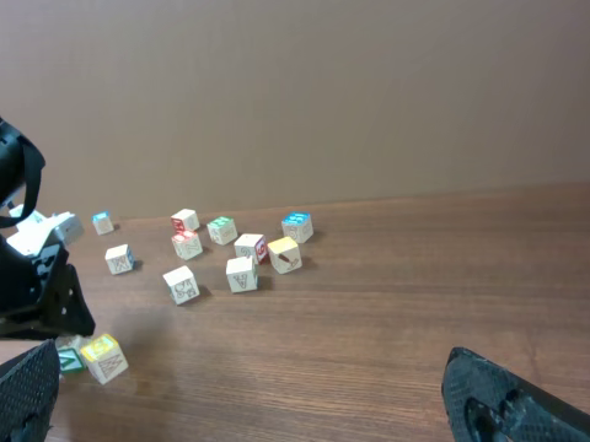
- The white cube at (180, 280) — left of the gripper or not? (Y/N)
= Y
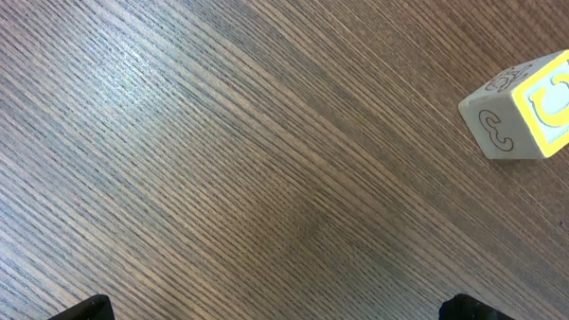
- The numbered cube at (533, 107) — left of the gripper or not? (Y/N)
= N
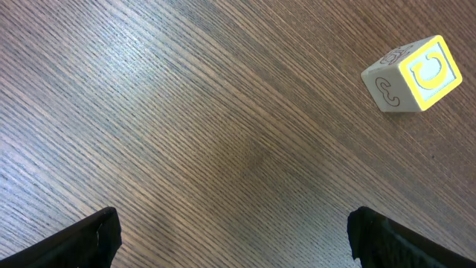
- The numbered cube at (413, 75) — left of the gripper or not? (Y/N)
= N
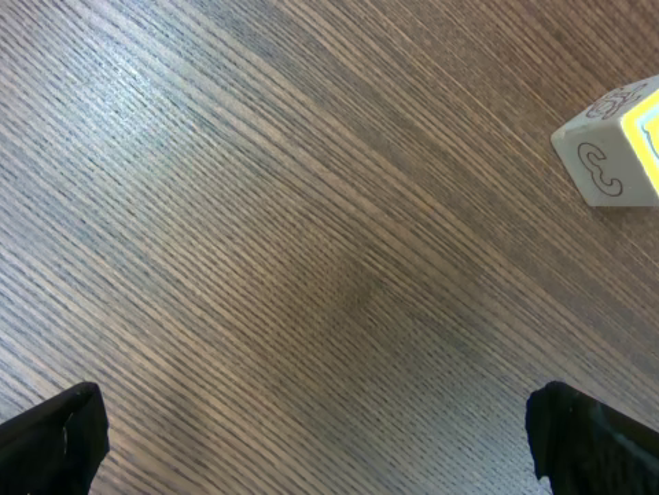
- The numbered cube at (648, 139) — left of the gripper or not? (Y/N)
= N
